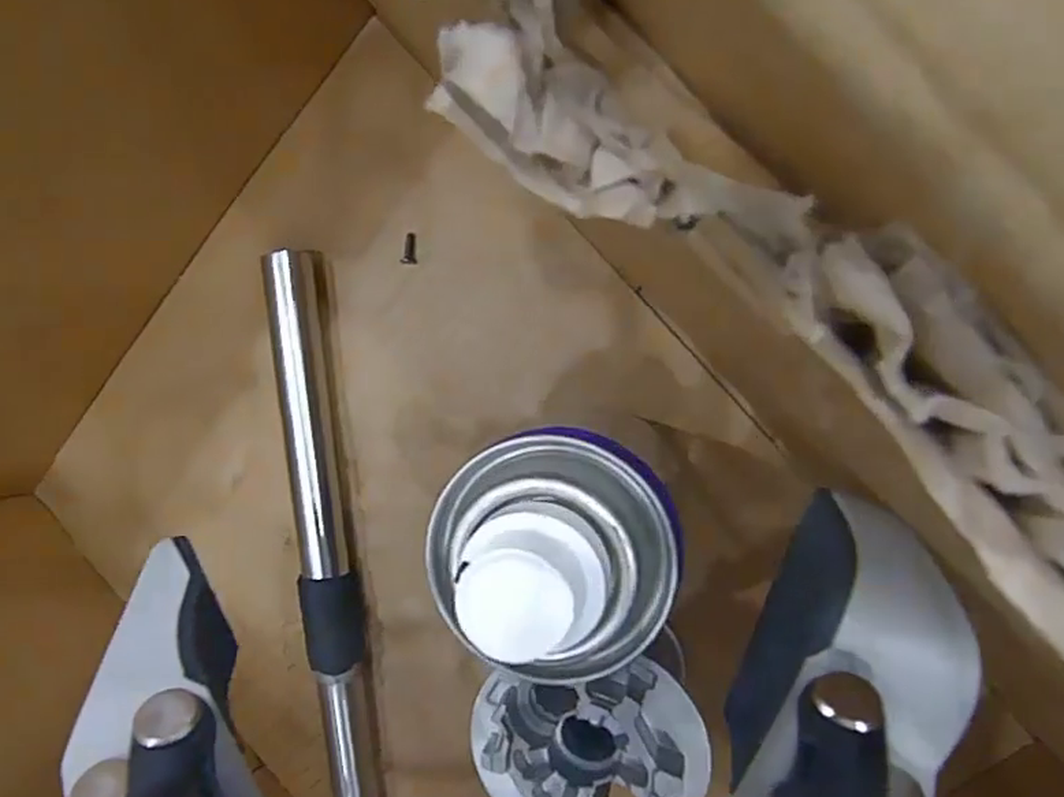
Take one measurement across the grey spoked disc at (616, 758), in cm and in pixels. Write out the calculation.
Real size: about 5.4 cm
Edges: (479, 773), (711, 749)
Size in the image = sqrt((711 - 479)^2 + (773 - 749)^2) = 233 px
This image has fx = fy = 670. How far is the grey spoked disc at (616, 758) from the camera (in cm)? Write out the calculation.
Distance from the camera = focal length * real size / size in the image = 670 * 5.4 / 233 = 15.5 cm
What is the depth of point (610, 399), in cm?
19.4
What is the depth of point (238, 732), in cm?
25.1
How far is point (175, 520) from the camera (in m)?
0.243
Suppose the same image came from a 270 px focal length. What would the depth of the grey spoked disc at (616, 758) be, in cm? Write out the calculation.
Distance from the camera = focal length * real size / size in the image = 270 * 5.4 / 233 = 6.3 cm
